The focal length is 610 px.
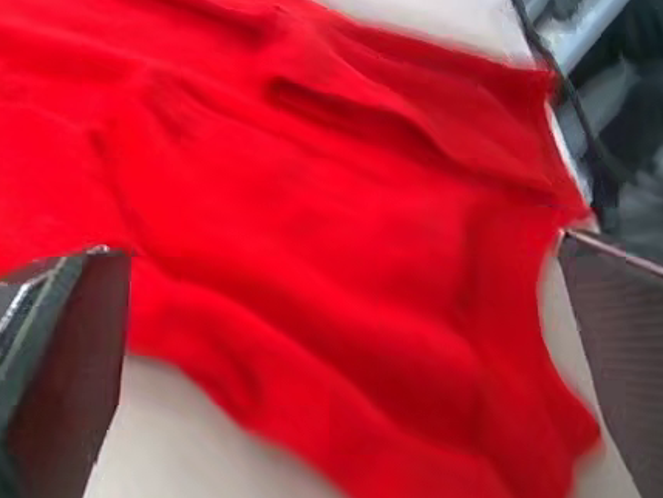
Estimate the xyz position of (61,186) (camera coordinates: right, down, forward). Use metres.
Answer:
(-0.075, -0.017, 0.162)

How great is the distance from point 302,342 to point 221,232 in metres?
0.041

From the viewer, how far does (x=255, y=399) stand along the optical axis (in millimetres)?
141

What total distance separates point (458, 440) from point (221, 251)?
3.07 inches

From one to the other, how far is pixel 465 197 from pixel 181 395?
13.3 centimetres

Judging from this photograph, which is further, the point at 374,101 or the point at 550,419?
the point at 374,101

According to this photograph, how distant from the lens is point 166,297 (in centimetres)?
15.0

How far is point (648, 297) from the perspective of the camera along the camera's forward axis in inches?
3.03

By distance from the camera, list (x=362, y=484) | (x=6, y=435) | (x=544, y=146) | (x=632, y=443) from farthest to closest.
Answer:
1. (x=544, y=146)
2. (x=362, y=484)
3. (x=632, y=443)
4. (x=6, y=435)

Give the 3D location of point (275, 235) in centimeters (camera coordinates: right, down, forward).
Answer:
(-1.7, -0.4, 18.0)

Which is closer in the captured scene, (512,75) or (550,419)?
(550,419)

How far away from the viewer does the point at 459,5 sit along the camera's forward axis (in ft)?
1.212

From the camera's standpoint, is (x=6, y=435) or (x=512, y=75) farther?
(x=512, y=75)

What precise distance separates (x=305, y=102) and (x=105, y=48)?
0.074 m

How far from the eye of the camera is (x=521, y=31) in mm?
381

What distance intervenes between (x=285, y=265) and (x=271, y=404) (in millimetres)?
43

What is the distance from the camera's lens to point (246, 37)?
245 mm

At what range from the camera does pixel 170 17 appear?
0.236 m

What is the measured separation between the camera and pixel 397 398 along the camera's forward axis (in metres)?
0.155

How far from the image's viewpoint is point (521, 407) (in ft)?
0.541

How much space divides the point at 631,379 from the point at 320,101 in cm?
16.9

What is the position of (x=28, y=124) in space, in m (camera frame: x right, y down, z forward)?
(-0.090, -0.037, 0.173)

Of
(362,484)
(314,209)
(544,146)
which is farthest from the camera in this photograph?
(544,146)
